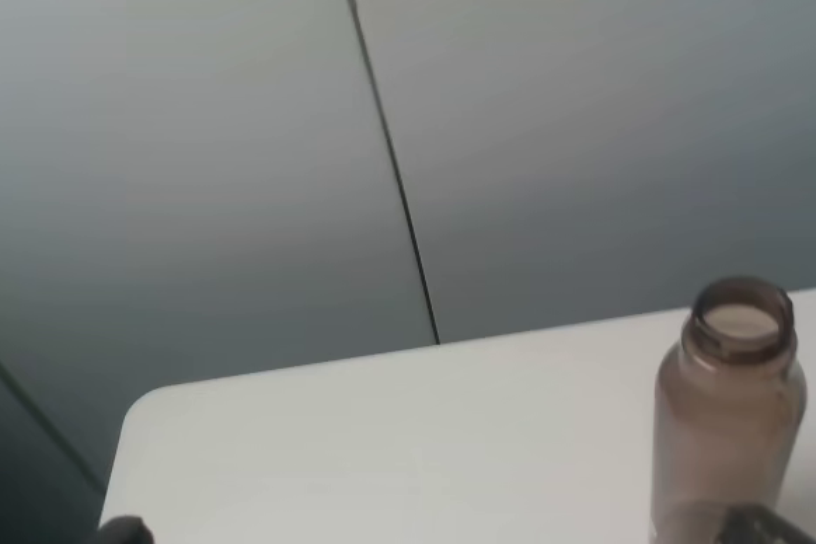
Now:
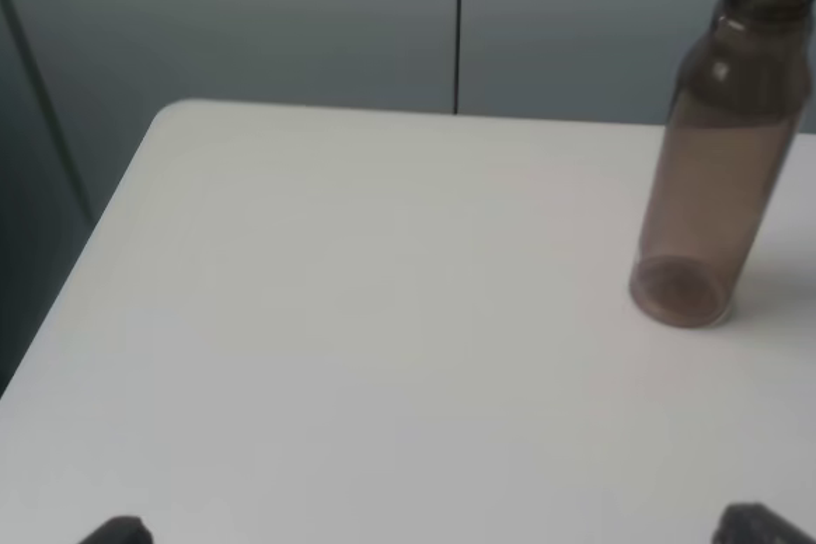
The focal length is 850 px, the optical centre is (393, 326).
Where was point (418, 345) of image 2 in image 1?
out of view
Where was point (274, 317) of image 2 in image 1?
out of view
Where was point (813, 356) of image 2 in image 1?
out of view
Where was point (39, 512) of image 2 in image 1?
out of view
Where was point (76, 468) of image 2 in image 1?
out of view
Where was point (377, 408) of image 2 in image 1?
out of view
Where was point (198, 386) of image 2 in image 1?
out of view
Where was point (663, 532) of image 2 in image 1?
out of view
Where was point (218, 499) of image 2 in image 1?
out of view
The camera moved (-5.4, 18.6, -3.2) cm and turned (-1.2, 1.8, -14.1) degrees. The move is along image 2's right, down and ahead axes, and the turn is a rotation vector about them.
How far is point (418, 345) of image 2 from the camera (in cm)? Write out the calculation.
Match in image 1: out of view, so can't triangulate
Depth ≈ 51.1 cm
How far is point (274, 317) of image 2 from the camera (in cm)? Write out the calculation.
Match in image 1: out of view, so can't triangulate
Depth ≈ 52.5 cm
